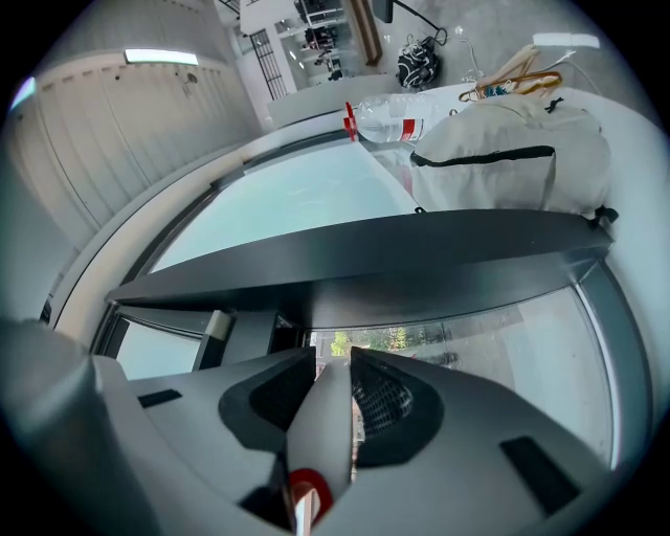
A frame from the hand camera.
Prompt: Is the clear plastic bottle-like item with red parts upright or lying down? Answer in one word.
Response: Lying

Prompt: Pixel column 459, row 272 and pixel column 416, row 331: which is further from the camera?
Response: pixel column 416, row 331

Prompt: Pixel column 204, row 169: how much farther than the dark frame bar at column 398, row 262? Use millimetres. Just the number.
Response: 1291

Prompt: I'd like to know the distance between the dark frame bar at column 398, row 262 and pixel column 452, row 173. Use millimetres. Just the number.
Response: 188

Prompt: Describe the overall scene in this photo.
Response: A wide-angle view looks past a gripper's grey jaws at a dark-framed window, with some greenery visible through the glass. A pale fabric bag and a clear plastic item with red parts rest on a white surface beyond the frame. Farther back are a ribbed pale wall, a grey floor and bright lights.

Prompt: Pixel column 228, row 175 vs pixel column 452, row 173: how much deeper into the scene is the first? Use millimetres. Just the number.
Response: 1353

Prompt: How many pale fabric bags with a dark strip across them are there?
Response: Just one

